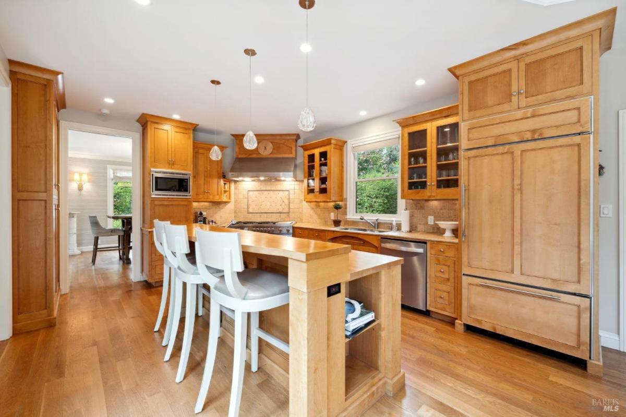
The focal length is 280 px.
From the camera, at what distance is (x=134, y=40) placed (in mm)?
2271

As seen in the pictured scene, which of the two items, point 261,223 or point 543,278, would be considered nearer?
point 543,278

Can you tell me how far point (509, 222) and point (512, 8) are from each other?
1.62 meters

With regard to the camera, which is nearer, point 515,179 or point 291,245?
point 291,245

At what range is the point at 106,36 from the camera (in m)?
2.22

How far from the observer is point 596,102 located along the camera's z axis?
202 cm

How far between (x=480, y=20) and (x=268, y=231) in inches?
155

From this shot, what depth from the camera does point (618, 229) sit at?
7.74 feet

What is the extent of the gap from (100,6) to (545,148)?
11.3 ft

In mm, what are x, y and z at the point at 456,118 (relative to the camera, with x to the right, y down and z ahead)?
(1619, -1021, 3123)

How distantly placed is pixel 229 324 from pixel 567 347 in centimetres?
273

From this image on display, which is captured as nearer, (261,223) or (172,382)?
(172,382)

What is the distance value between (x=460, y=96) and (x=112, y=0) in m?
2.93

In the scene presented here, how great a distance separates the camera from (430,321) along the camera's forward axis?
2971mm

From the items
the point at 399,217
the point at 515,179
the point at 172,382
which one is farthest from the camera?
the point at 399,217

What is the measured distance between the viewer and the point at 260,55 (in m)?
2.51

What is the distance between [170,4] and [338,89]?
6.18 feet

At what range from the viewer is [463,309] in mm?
2678

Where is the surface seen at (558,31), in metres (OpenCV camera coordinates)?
(1.88, -1.35, 2.11)

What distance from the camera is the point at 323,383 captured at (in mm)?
1399

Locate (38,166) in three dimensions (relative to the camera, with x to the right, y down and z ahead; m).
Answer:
(-2.71, -0.41, 2.73)

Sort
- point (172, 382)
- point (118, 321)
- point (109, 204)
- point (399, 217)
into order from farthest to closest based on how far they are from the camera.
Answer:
point (109, 204)
point (399, 217)
point (118, 321)
point (172, 382)

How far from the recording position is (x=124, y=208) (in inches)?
315
